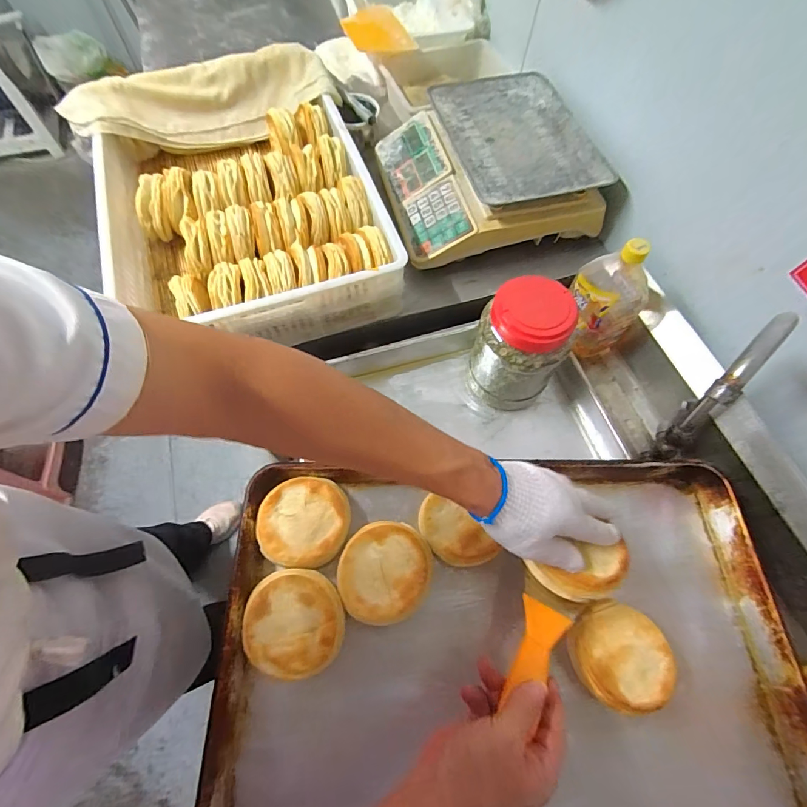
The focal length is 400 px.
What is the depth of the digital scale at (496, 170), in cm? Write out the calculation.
Opposite edges: (384, 188), (597, 147)
Actual size ≈ 40.6 cm
Apparent size = √((597 − 384)² + (188 − 147)²) = 217 px
Depth = focal length × actual size / apparent size = 400 × 40.6 / 217 = 74.8 cm
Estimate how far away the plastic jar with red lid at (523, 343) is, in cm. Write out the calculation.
Opposite edges: (539, 275), (502, 411)
Actual size ≈ 20.0 cm
Apparent size = √((539 − 502)² + (411 − 275)²) = 141 px
Depth = focal length × actual size / apparent size = 400 × 20.0 / 141 = 56.7 cm
